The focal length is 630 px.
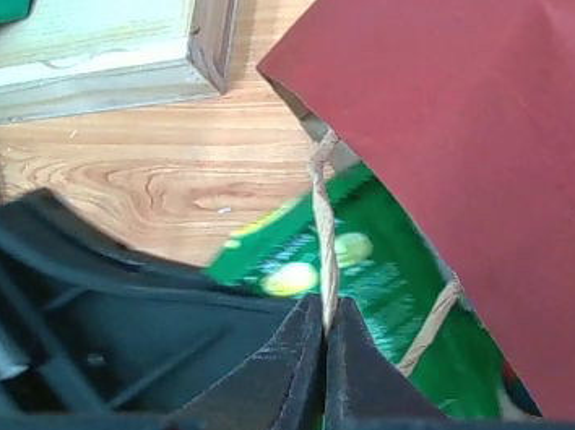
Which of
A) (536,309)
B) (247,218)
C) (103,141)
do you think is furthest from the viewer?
(103,141)

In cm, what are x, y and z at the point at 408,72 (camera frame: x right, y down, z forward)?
(4.3, -5.0, 22.0)

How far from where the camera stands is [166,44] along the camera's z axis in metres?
0.444

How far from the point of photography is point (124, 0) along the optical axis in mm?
551

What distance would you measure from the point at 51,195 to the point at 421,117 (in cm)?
13.9

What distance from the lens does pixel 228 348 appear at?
0.225m

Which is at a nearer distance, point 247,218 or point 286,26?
point 247,218

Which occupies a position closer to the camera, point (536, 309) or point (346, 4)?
point (536, 309)

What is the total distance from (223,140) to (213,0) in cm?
10.3

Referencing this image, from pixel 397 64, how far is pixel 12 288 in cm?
15.0

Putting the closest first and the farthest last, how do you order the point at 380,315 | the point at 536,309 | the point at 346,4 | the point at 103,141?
the point at 536,309
the point at 380,315
the point at 346,4
the point at 103,141

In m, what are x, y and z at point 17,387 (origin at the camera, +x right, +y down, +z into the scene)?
(-0.085, 0.055, 0.208)

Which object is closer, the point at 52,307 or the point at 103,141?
the point at 52,307

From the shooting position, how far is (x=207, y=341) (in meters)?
0.224

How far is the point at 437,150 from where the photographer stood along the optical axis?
19.8 centimetres

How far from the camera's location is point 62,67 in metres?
0.479

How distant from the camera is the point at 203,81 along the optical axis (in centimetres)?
46.2

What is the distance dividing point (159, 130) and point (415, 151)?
32.6cm

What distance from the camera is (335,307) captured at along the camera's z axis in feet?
0.432

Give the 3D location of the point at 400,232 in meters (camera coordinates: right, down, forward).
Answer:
(0.040, 0.006, 0.223)

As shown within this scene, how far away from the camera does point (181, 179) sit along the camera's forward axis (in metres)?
0.468

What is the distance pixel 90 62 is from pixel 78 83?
0.080 feet

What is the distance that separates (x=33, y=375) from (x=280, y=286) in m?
0.084
